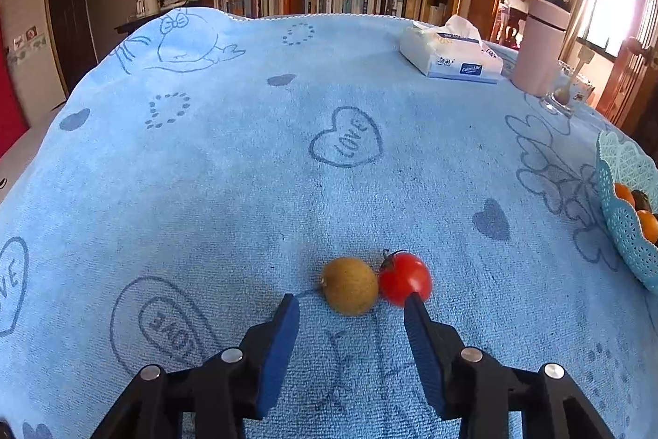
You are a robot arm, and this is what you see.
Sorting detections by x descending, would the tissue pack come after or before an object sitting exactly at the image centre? before
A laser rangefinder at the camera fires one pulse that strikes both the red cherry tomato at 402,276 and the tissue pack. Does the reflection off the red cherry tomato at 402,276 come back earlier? yes
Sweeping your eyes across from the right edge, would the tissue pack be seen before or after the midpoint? before
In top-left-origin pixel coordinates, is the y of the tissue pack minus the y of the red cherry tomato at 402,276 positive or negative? negative
